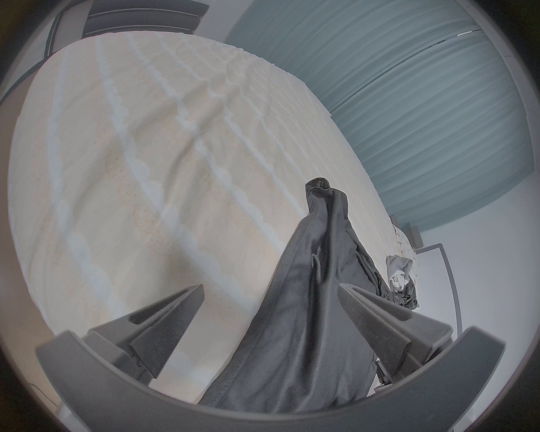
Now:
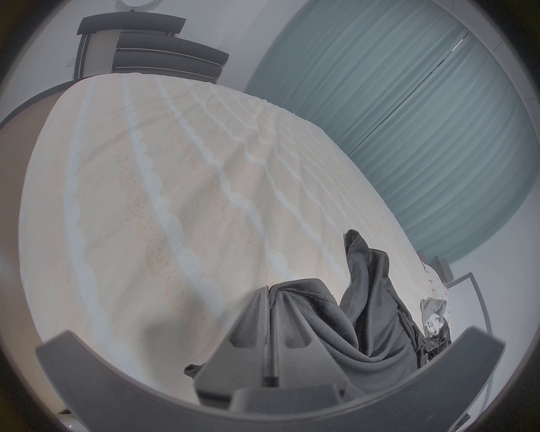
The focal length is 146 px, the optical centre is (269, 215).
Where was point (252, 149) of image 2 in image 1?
[214, 88]
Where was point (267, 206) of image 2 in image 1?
[220, 133]
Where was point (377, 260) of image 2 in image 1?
[334, 197]
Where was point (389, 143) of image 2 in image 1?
[373, 106]
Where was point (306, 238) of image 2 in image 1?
[257, 164]
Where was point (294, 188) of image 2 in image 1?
[252, 124]
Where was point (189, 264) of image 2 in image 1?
[144, 169]
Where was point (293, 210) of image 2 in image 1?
[248, 140]
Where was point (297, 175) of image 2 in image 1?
[259, 114]
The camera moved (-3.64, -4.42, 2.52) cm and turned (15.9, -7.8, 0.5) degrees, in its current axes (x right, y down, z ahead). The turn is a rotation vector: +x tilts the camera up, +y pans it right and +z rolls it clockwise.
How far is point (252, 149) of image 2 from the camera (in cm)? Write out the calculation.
Same point in image 1: (214, 88)
Lens distortion: too large to triangulate
Estimated depth: about 22.9 cm
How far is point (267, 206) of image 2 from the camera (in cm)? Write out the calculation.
Same point in image 1: (220, 133)
Lens distortion: too large to triangulate
Estimated depth: about 17.4 cm
